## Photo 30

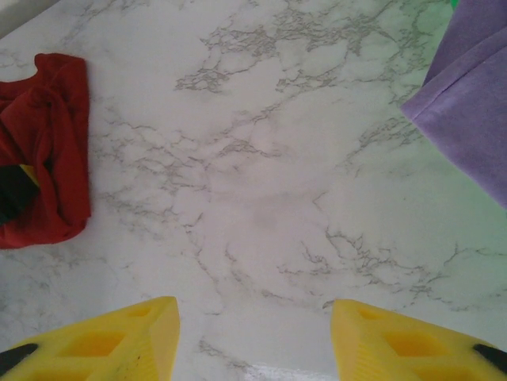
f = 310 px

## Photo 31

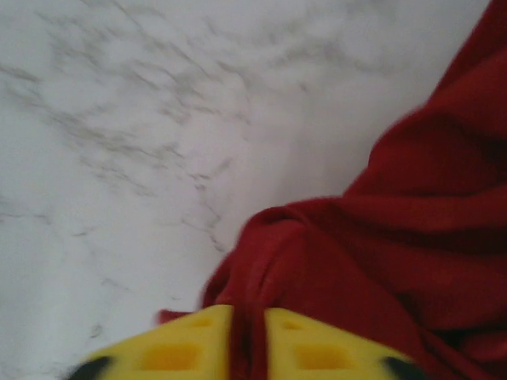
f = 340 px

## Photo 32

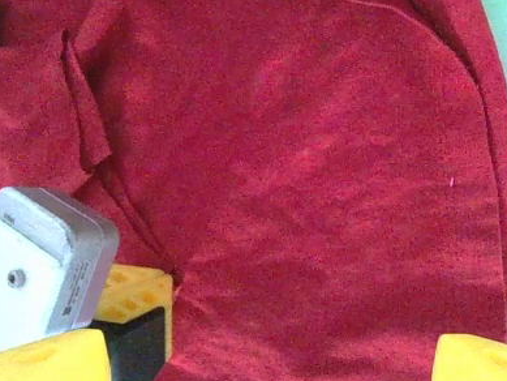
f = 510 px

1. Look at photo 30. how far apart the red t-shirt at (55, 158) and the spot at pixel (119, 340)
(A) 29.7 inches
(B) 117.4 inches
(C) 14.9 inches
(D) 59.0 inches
C
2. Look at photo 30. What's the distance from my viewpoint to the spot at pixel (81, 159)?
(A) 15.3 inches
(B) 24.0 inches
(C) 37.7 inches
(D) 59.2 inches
A
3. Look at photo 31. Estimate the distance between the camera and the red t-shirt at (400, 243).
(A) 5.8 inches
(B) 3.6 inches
A
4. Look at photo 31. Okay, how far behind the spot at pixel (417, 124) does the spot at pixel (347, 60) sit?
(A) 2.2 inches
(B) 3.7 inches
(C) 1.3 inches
C
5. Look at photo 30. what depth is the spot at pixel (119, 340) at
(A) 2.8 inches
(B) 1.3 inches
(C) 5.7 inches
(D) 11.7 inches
A
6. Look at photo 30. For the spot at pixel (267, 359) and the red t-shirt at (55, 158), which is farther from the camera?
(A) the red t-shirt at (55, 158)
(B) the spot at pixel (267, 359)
A
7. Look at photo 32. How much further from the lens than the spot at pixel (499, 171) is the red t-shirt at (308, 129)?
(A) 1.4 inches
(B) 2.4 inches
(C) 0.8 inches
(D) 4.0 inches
A
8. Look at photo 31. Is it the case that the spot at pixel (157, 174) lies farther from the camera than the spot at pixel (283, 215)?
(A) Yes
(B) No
A
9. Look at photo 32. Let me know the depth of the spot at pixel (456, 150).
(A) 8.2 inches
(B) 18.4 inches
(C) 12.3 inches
A
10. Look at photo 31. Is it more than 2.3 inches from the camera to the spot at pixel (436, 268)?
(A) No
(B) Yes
B
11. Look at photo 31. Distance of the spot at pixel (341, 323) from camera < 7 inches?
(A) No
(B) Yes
B
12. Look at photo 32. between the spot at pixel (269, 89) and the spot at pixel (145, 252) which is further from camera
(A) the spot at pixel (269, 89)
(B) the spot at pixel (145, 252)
B
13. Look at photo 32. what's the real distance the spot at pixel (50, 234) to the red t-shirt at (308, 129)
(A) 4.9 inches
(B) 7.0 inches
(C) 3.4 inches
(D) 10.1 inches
A
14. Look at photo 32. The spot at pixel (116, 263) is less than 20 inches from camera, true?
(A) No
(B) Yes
B
